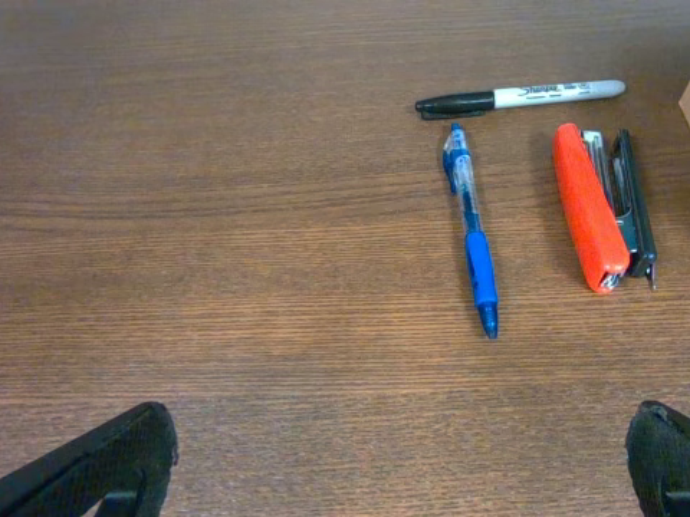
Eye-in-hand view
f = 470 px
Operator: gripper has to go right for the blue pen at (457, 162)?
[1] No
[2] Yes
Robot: [2]
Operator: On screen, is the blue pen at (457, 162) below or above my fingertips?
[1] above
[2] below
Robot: [1]
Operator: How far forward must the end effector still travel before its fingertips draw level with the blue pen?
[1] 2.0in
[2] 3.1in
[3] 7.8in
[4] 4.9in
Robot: [3]
